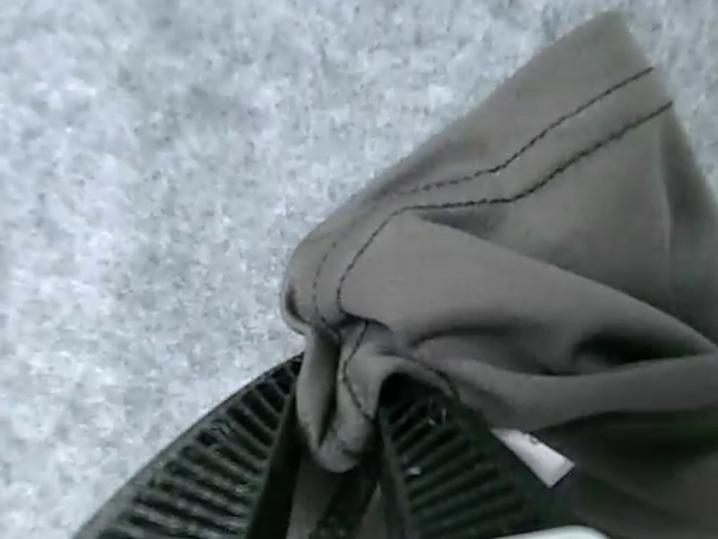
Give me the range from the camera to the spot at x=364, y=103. Approximately 0.105 meters
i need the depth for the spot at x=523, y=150 Approximately 0.103 meters
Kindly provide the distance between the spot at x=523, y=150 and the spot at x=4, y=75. Approximately 0.085 meters
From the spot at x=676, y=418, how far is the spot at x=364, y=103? Approximately 0.073 meters
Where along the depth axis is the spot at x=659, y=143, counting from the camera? Approximately 0.103 meters
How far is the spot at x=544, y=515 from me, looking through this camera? Approximately 0.080 meters
